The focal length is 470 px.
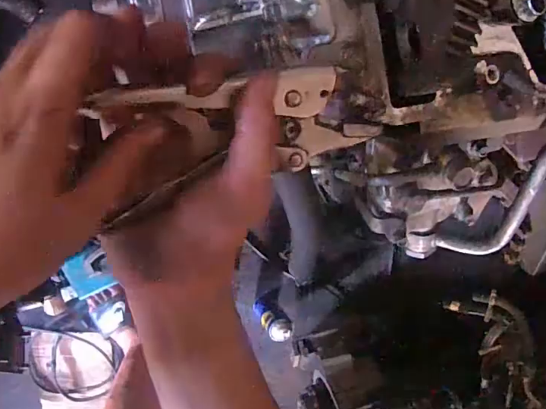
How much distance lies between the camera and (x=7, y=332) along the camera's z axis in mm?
548

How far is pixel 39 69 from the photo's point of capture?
159 millimetres

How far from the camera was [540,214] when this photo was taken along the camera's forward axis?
63.1 cm

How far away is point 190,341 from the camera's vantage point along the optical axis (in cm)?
24.9

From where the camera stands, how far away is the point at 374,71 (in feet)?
0.820

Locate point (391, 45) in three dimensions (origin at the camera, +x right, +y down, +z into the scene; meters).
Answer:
(0.069, -0.090, 0.251)

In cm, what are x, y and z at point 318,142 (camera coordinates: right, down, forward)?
(2.5, -3.3, 25.0)

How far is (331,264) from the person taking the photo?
1229 millimetres

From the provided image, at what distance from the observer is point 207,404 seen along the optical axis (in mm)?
261

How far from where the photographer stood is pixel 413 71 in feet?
0.840

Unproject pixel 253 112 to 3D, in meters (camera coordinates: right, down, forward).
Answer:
(-0.009, -0.043, 0.213)

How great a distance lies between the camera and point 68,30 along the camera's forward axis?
0.535 feet
